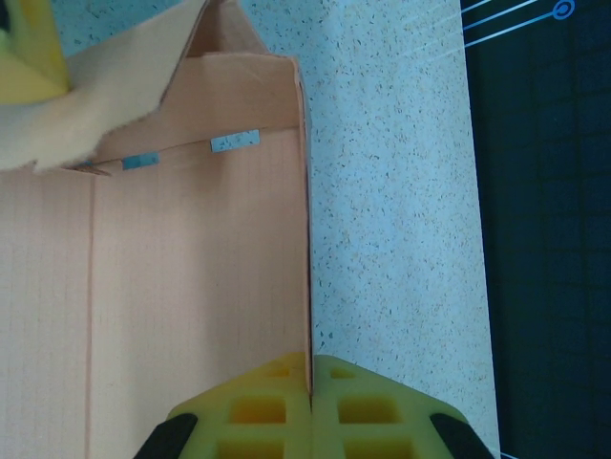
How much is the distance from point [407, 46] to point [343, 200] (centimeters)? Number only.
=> 16.3
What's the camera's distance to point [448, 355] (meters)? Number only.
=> 0.368
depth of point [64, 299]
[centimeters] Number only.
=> 13.9
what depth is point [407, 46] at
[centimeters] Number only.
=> 32.4
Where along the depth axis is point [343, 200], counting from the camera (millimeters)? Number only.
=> 266
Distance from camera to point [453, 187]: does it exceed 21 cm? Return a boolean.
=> True
